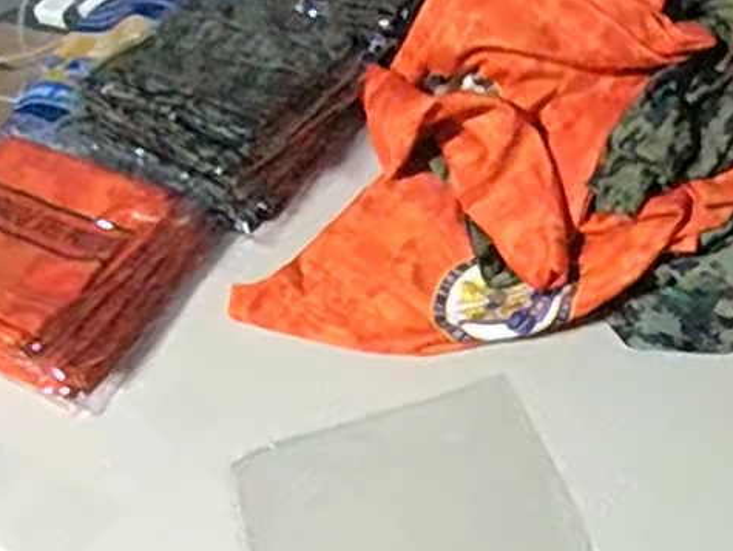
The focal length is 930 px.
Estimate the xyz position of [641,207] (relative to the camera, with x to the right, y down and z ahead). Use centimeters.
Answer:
(13.8, -3.4, 45.4)

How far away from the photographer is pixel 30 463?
1.635 feet

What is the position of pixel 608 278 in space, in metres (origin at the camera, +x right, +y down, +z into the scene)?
(0.123, 0.001, 0.459)

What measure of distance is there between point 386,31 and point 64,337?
276 mm

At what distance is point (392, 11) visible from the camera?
24.41 inches

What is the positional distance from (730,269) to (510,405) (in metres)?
0.129

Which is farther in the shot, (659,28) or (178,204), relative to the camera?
(178,204)

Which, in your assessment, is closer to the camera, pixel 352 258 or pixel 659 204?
pixel 659 204

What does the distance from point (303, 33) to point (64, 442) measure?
27.7 cm

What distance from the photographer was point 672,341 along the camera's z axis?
0.464 m

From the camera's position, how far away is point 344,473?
459 millimetres

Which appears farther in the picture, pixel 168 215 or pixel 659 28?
pixel 168 215

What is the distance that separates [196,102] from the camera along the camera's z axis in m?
0.539

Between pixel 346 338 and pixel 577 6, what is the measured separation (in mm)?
215

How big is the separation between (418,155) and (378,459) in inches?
7.44

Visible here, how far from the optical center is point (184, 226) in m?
0.526

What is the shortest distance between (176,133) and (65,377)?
14.8 cm

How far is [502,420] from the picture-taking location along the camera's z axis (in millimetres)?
460

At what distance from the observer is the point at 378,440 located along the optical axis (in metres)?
0.467

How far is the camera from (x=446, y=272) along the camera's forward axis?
1.701ft

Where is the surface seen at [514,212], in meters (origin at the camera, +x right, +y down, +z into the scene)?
(0.081, -0.035, 0.503)
